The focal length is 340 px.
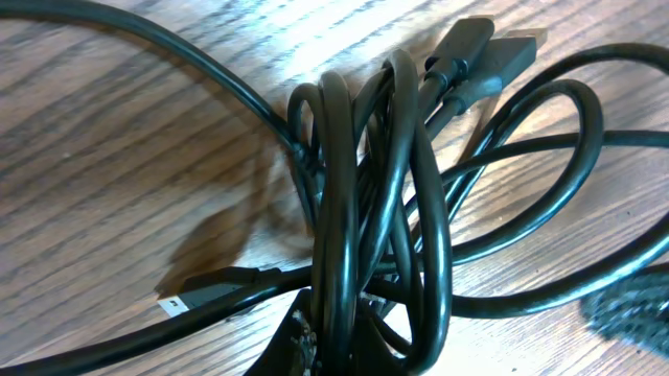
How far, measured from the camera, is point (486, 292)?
0.172 m

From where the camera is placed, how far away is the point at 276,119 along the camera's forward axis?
11.4cm

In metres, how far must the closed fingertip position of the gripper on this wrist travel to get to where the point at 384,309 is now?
0.060

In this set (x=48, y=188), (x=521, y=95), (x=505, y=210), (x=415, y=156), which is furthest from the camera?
(x=505, y=210)

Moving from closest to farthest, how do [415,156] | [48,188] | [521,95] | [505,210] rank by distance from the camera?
[415,156] → [48,188] → [521,95] → [505,210]

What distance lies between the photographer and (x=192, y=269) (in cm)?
12.4

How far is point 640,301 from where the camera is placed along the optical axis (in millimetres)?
128

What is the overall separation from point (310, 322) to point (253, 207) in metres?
0.060

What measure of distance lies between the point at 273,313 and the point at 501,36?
5.63 inches

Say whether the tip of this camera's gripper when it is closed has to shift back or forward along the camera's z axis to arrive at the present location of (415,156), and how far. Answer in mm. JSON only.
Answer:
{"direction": "back", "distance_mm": 25}

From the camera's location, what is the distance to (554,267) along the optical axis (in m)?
0.182

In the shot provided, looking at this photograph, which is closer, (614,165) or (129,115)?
(129,115)

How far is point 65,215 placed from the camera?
106 millimetres

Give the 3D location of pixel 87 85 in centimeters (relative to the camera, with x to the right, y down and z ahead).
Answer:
(-7.2, -3.0, 9.8)

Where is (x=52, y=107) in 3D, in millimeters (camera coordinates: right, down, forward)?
(-82, -24, 97)

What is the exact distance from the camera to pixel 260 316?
138 millimetres

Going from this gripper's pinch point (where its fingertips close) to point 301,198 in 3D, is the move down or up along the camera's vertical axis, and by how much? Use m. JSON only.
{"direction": "up", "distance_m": 0.030}

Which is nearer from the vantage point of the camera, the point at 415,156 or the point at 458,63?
the point at 415,156

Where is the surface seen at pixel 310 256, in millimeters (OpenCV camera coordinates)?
(-10, 27, 136)

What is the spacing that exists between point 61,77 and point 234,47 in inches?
1.94

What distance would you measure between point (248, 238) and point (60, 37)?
82 mm

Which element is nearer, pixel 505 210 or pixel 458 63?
pixel 458 63

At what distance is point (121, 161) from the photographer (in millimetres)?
106

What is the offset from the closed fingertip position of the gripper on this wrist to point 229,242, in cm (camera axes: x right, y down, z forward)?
(-3.8, -1.4, 2.9)

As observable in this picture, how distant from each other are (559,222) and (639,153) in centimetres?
5.6

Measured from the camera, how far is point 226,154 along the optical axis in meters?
0.115

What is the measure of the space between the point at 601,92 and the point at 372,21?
117 millimetres
